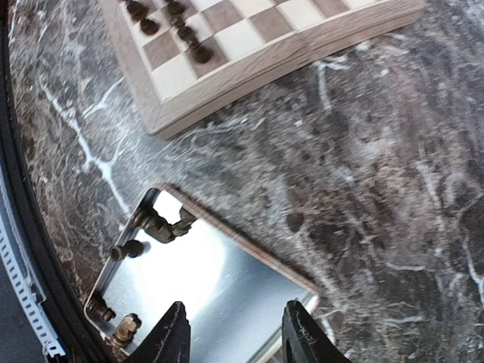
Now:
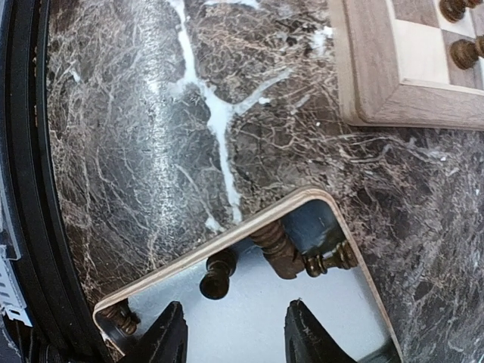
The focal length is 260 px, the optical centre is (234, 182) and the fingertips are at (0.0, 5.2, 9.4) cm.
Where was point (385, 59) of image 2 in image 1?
[150, 97]
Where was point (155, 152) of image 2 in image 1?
[87, 202]
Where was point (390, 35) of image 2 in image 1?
[150, 82]
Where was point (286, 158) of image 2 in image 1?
[140, 176]
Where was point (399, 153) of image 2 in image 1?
[203, 137]
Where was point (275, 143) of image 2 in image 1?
[132, 171]
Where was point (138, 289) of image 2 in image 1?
[100, 280]
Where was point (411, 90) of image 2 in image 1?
[171, 102]
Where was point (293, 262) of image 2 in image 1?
[159, 230]
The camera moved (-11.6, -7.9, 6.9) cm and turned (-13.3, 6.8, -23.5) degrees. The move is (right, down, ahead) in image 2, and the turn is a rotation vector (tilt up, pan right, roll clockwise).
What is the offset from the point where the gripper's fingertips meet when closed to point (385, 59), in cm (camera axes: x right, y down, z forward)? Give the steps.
Match in image 1: (150, 97)
Lens distortion: too large to triangulate
Estimated depth ≈ 9.5 cm
Right of the camera ≈ 6.8 cm
Down from the camera ≈ -5.6 cm
Offset = (right, down, depth) − fingertips = (6.8, -5.6, 9.5) − (0.0, 5.2, 9.4) = (6.8, -10.8, 0.1) cm
Between the fingers? no
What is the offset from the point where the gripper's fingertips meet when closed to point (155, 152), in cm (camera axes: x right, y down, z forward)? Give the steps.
Match in image 1: (87, 202)
Lens distortion: too large to triangulate
Estimated depth ≈ 13.4 cm
Right of the camera ≈ -4.3 cm
Down from the camera ≈ -1.6 cm
Offset = (right, down, depth) − fingertips = (-4.3, -1.6, 13.4) − (0.0, 5.2, 9.4) = (-4.3, -6.8, 4.0) cm
Between the fingers? no
